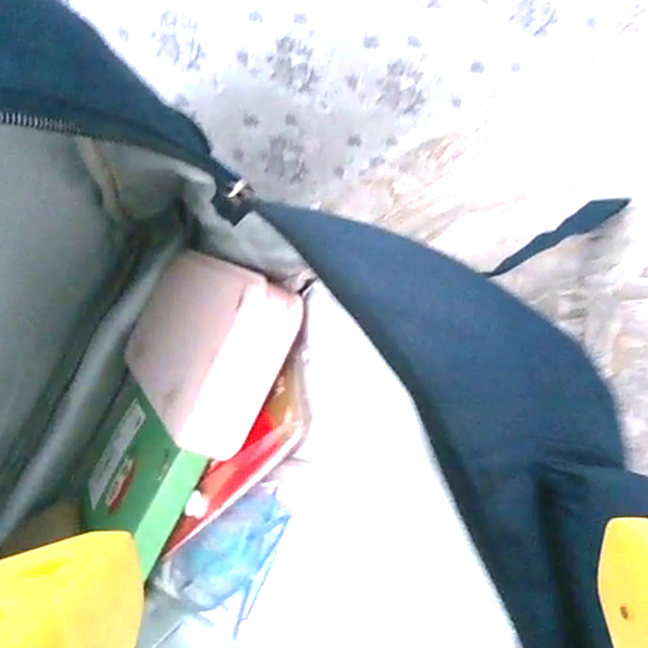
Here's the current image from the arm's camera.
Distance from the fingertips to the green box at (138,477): twenty-seven centimetres.
